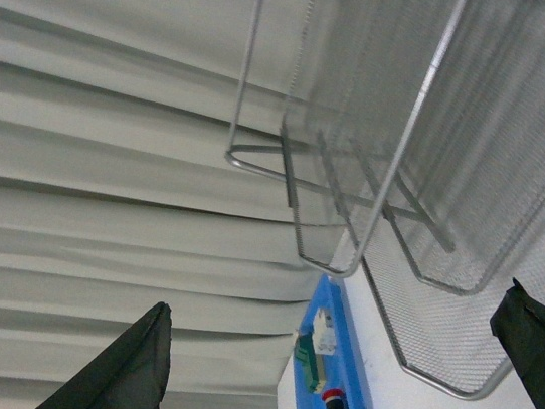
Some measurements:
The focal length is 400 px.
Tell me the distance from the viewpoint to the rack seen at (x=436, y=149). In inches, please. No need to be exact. 19 in
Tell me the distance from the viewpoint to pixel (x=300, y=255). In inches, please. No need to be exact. 14 in
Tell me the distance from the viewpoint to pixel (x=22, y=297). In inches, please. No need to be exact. 31 in
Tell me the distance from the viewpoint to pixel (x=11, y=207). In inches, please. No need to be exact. 26 in
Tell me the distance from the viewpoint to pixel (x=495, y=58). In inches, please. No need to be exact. 16 in
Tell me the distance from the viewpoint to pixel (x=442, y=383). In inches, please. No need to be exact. 10 in
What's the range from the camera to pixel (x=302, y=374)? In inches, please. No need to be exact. 33 in
